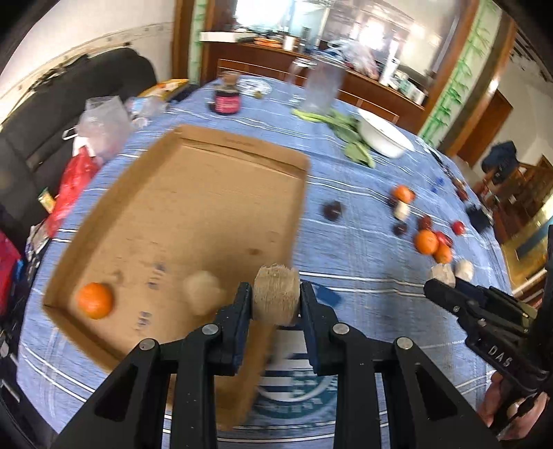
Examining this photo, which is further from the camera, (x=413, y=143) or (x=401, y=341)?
(x=413, y=143)

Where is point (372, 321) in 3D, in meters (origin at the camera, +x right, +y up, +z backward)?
(0.104, -0.095, -0.197)

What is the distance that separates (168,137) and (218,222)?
156 millimetres

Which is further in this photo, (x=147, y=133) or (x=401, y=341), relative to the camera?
(x=147, y=133)

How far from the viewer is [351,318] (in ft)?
0.64

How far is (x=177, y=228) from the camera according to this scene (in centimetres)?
20.9

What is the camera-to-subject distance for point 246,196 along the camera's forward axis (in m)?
0.26

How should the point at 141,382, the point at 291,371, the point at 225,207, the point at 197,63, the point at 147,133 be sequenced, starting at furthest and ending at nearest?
the point at 197,63 → the point at 147,133 → the point at 225,207 → the point at 291,371 → the point at 141,382

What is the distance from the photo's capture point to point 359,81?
2.370 ft

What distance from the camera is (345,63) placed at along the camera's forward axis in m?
0.75

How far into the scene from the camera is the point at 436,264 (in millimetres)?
265

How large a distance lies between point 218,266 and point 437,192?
0.50 m

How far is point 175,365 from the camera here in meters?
0.06

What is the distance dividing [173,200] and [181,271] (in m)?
0.09

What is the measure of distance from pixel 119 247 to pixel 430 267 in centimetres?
41.2

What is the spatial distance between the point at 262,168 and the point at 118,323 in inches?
10.33

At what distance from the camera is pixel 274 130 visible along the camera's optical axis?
0.36 metres

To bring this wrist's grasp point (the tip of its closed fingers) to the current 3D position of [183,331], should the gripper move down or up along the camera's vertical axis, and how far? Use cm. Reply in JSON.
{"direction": "down", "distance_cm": 5.0}

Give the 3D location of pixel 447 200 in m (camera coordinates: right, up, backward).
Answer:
(0.422, 0.079, -0.391)

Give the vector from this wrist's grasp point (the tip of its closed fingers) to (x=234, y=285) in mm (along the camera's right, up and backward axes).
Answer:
(-38, -14, -60)

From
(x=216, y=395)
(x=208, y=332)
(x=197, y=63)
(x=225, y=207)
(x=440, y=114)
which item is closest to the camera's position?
(x=208, y=332)

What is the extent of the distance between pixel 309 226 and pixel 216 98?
314mm

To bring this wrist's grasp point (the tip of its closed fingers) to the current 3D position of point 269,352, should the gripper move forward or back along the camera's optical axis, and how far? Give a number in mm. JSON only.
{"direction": "forward", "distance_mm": 34}

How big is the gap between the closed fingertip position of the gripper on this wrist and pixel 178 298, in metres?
0.10

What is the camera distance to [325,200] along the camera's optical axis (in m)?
0.28

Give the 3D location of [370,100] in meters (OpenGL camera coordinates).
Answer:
(0.442, 0.617, -0.779)

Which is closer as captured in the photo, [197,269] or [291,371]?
[291,371]
